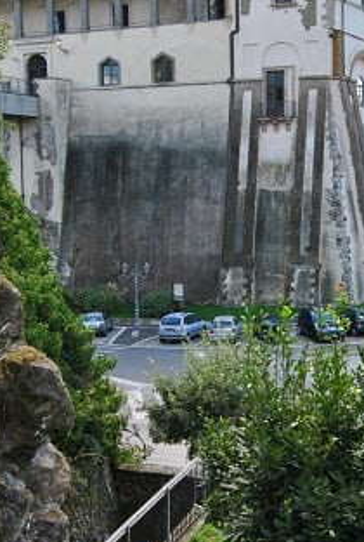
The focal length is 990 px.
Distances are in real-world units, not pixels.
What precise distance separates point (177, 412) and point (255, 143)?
2767 centimetres

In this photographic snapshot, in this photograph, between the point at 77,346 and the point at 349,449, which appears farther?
the point at 77,346

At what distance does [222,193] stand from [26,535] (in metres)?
37.8

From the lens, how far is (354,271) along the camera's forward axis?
39.1 metres

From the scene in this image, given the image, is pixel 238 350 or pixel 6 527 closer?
pixel 6 527

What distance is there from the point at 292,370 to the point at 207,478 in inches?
41.4

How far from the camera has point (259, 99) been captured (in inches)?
1620

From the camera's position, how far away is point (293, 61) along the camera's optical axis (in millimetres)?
40370

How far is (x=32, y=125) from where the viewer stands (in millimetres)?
44229

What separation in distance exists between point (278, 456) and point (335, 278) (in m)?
32.9

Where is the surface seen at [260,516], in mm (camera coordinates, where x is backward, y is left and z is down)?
(-6207, -502, 1570)

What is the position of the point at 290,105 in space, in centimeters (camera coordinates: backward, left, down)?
(-4028, -440, -667)

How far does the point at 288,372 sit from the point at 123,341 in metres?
30.3

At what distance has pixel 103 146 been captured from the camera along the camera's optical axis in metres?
44.6

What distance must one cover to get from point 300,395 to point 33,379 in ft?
8.12

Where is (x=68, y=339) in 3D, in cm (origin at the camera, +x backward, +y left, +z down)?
(-1369, 156, 95)

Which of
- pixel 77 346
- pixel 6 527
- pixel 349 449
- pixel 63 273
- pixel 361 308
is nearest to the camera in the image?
pixel 6 527

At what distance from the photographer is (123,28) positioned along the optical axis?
144 ft

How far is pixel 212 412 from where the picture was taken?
47.1 ft

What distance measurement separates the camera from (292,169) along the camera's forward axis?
40.3m

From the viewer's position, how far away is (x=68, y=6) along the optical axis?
45.3 metres

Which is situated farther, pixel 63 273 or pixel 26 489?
pixel 63 273

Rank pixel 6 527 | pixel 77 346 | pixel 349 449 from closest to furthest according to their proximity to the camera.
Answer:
pixel 6 527
pixel 349 449
pixel 77 346
